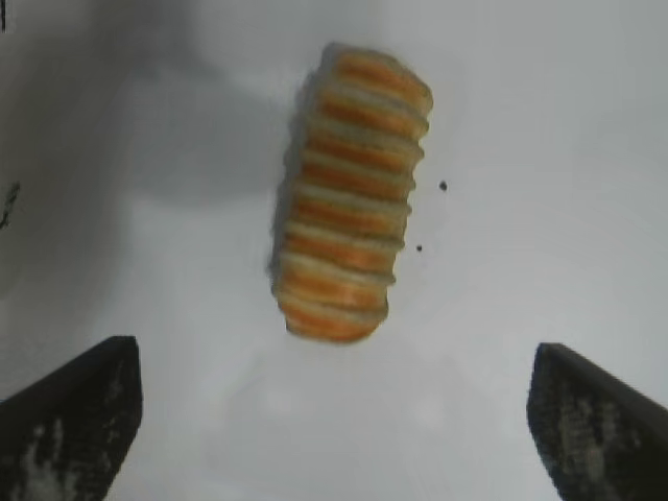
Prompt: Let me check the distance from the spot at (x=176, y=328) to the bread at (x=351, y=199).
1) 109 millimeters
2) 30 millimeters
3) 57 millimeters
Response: 1

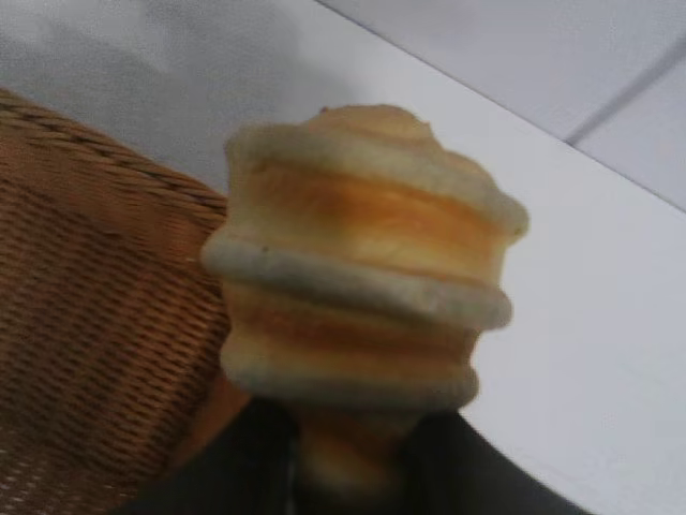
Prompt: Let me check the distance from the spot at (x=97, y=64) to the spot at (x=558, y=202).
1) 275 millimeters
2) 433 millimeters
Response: 1

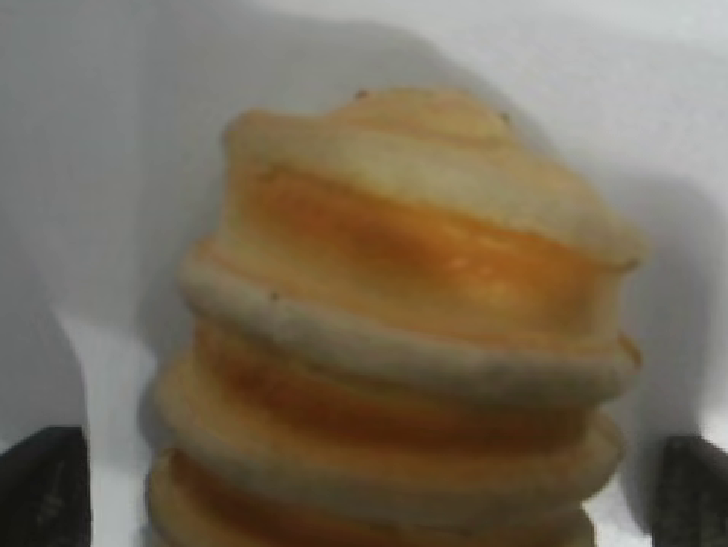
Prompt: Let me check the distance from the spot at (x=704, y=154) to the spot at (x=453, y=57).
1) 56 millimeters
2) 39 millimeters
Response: 2

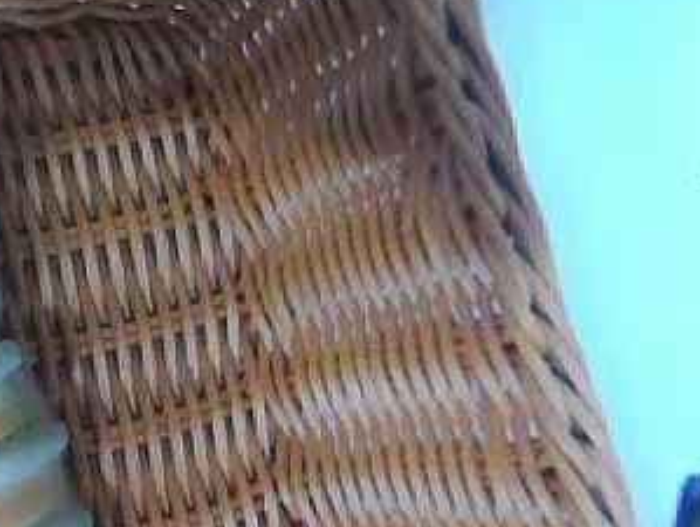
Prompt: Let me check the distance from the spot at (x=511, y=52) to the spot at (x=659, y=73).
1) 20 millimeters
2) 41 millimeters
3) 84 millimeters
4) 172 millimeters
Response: 2

